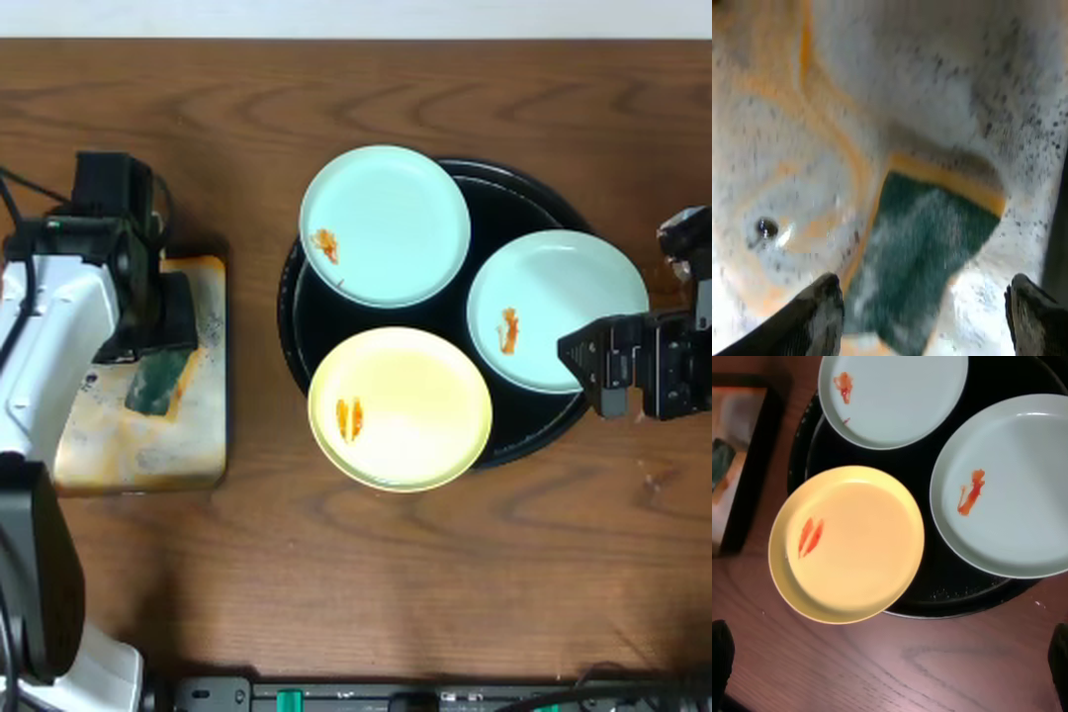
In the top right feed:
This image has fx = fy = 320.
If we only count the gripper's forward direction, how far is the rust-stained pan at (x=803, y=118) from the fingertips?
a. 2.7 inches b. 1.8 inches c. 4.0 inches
a
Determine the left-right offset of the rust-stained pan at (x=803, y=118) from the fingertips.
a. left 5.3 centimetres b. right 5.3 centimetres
a
